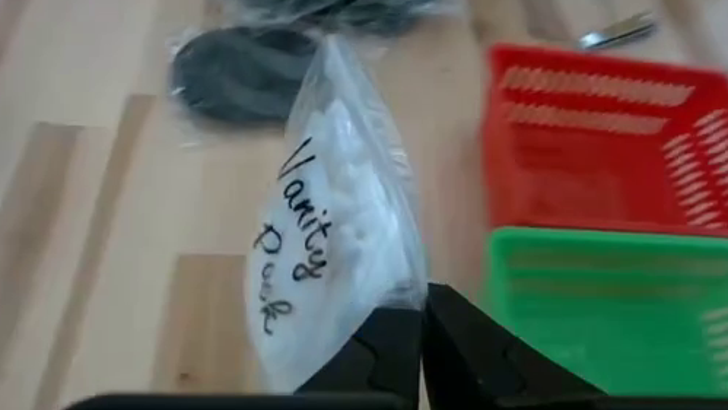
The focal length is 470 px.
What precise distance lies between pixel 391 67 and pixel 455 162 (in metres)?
0.08

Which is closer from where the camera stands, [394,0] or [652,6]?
[394,0]

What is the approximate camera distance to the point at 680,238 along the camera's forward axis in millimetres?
210

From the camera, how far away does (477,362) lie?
6.7 cm

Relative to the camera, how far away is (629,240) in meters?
0.21

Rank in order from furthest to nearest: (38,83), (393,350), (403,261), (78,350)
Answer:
(38,83), (78,350), (403,261), (393,350)

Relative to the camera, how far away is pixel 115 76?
0.942 feet

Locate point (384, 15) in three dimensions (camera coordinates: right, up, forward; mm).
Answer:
(14, 129, 326)

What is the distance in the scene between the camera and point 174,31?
31.2cm

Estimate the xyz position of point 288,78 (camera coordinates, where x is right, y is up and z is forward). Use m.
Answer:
(-0.045, 0.075, 0.285)

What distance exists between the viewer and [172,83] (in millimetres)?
290

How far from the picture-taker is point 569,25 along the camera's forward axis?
0.37 metres

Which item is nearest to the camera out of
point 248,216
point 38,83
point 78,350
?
point 78,350

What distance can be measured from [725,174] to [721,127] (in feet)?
0.09

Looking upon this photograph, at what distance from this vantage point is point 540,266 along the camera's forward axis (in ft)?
0.72

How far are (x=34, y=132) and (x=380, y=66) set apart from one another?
206 mm

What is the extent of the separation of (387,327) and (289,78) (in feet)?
0.76

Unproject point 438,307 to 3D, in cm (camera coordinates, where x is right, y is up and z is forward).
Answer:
(1.4, -1.9, 8.9)

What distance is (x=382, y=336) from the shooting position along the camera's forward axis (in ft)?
0.25

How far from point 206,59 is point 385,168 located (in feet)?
0.75

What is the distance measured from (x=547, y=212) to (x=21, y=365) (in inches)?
10.77

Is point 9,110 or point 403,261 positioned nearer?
point 403,261

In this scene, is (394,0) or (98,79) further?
(394,0)
